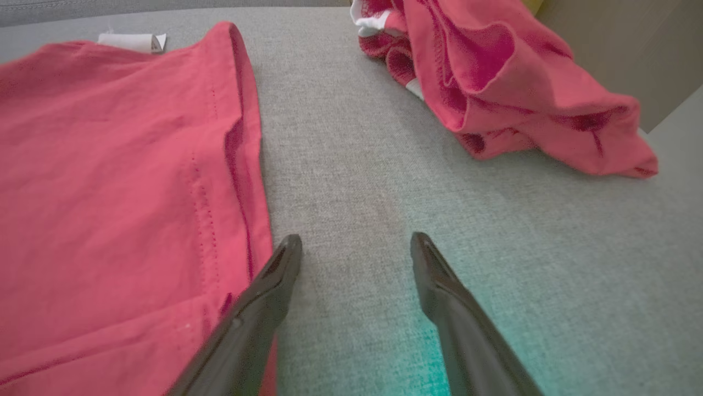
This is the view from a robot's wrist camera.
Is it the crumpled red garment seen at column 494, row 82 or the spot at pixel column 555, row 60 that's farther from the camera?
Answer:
The spot at pixel column 555, row 60
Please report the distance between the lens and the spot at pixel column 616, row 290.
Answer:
0.115 meters
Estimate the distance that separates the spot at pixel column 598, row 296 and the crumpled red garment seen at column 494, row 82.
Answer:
0.100 meters
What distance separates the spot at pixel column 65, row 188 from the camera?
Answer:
0.104 meters
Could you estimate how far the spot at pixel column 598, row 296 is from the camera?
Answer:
0.112 meters
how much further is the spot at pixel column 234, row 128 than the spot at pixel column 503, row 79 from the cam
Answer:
0.022 meters
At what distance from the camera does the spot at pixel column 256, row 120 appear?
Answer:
0.137 meters
